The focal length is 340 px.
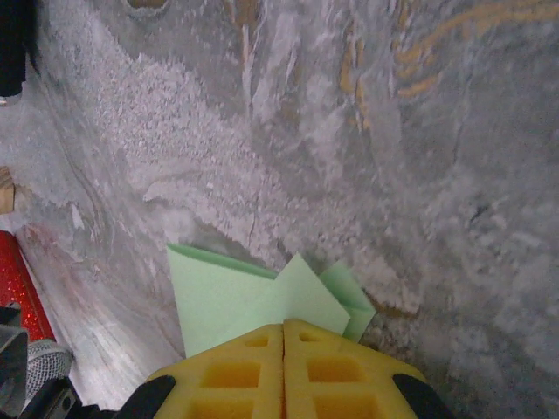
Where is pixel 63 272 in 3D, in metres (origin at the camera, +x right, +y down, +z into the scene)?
(-0.186, 0.054, 0.289)

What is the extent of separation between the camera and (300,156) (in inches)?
3.28

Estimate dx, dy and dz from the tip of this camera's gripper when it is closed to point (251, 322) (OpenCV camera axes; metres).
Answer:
(-0.010, 0.000, 0.014)

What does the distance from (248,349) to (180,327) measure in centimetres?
8.8

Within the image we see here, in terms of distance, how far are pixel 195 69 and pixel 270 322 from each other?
80mm

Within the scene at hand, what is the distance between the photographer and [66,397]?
0.560 feet

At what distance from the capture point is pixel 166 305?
156 mm

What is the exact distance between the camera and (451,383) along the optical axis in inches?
2.70

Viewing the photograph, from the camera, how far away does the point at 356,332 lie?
82mm

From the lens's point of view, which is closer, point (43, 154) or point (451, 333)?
point (451, 333)

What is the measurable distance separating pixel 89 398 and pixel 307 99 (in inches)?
14.92

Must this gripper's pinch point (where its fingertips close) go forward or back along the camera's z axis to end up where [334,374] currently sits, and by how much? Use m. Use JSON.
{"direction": "back", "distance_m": 0.021}

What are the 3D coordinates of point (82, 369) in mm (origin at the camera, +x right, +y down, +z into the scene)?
(-187, 151, 319)

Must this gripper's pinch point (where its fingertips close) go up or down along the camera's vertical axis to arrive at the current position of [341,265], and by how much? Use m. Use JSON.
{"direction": "up", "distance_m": 0.022}

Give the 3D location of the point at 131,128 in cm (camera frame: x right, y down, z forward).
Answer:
(-6.3, -3.4, 14.3)

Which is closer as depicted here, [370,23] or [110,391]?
[370,23]

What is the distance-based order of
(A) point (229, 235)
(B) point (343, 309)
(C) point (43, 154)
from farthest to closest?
(C) point (43, 154) → (A) point (229, 235) → (B) point (343, 309)

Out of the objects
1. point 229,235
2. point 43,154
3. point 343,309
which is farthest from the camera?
point 43,154

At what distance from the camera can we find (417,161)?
6.4cm

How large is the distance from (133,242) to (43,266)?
0.26 metres

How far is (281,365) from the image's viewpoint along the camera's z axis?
0.07 m

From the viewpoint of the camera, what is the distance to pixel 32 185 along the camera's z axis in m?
0.30

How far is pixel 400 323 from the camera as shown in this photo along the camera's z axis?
0.242 ft

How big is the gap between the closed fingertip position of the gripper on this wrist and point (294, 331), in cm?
1.2

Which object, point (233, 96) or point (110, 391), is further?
point (110, 391)

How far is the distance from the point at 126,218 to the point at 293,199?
4.44 inches
